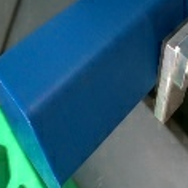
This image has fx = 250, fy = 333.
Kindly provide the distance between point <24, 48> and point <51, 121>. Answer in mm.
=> They're about 30 millimeters apart.
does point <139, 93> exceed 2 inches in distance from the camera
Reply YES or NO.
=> YES
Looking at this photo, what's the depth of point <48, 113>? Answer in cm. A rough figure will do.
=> I'd estimate 10 centimeters.
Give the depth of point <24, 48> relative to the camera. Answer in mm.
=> I'd estimate 112 millimeters.
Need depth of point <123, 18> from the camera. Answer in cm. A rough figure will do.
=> The depth is 12 centimeters.
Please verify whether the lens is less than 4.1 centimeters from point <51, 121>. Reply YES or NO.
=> NO
